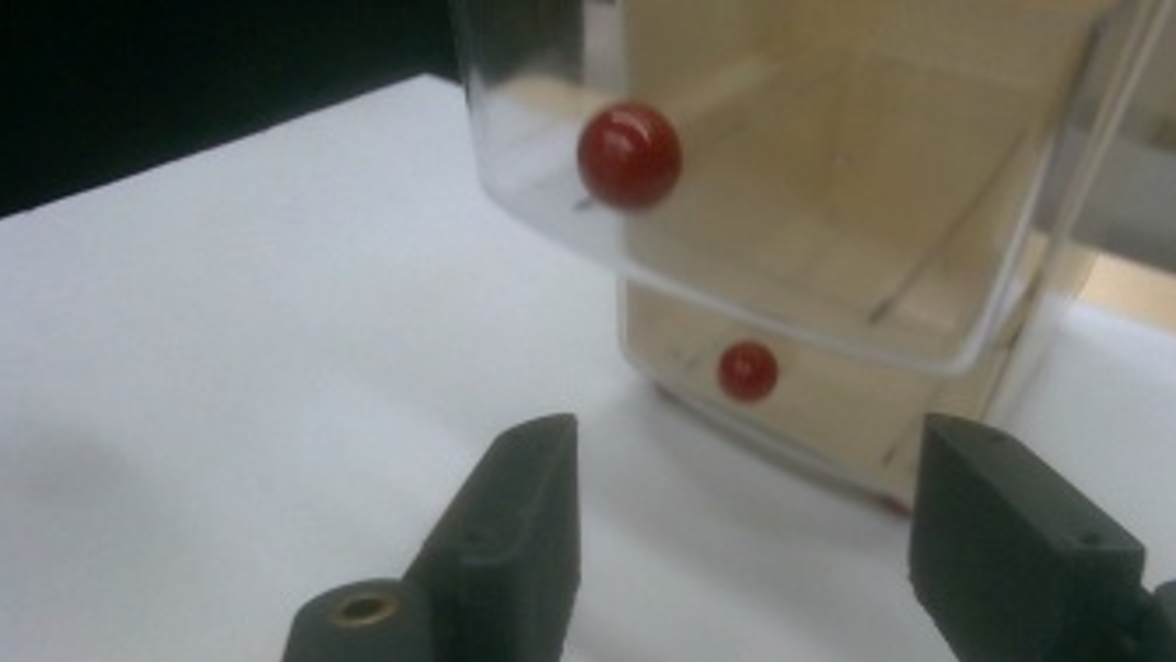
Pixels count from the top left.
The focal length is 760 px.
What depth would a depth sensor at the camera report for the drawer knob?

Approx. 21 cm.

